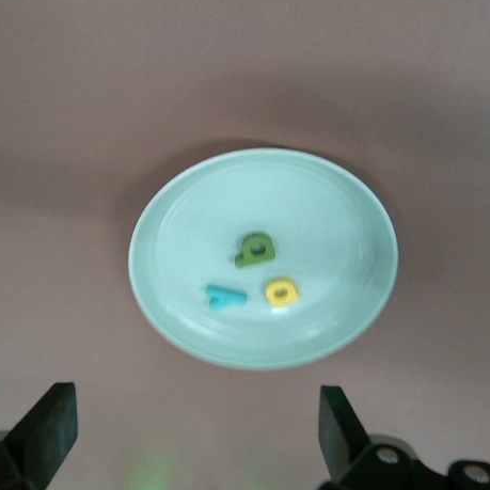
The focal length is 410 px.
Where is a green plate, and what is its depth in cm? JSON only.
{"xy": [194, 210], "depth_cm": 29.9}
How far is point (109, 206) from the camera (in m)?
0.309
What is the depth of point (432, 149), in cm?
28.0
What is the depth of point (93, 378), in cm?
41.2
